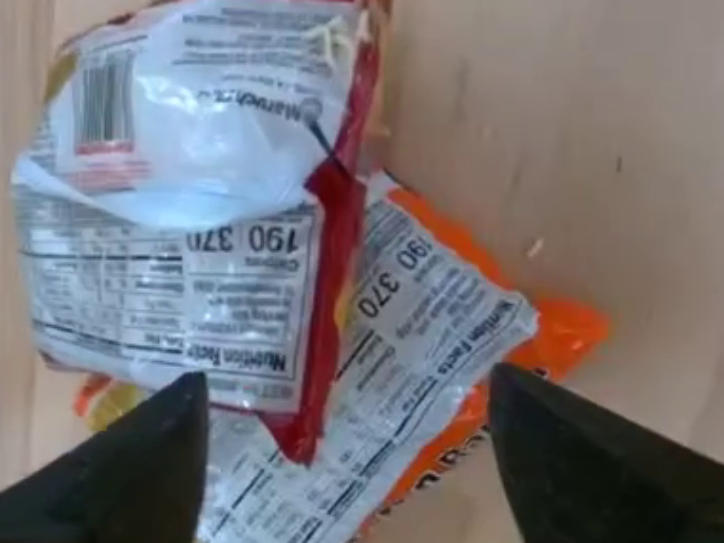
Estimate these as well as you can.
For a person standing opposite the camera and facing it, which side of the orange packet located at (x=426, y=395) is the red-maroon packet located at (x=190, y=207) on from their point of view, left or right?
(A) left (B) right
(B) right

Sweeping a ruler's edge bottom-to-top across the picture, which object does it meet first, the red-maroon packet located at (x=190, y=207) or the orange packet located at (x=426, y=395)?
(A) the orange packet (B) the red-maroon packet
(A) the orange packet

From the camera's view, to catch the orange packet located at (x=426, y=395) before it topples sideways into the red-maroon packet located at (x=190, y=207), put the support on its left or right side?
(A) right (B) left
(B) left

